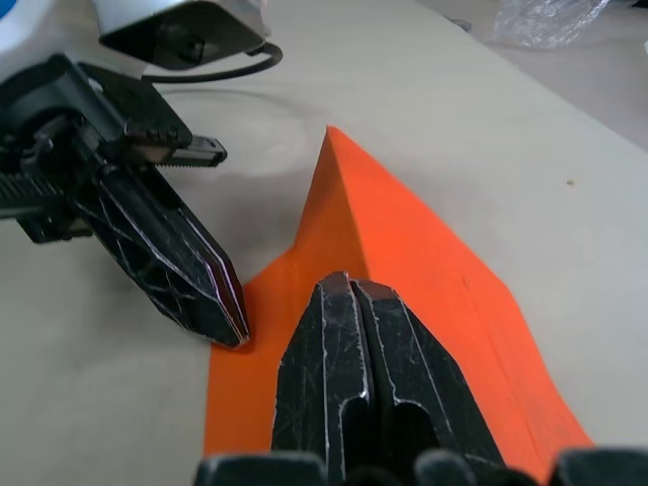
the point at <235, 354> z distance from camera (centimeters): 13.4
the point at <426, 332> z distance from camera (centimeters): 7.0
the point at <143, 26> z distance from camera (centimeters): 10.9
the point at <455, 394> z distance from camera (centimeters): 6.0
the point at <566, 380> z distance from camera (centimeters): 13.0
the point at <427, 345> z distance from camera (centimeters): 6.8
